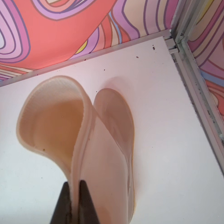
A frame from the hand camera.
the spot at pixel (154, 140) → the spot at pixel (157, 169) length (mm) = 53
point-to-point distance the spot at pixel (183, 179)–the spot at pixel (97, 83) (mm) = 258
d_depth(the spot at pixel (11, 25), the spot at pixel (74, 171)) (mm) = 212
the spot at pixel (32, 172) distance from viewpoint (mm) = 344
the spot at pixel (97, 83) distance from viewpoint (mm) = 393
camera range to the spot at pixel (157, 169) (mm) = 336
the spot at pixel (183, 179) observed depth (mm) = 330
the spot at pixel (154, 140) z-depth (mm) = 350
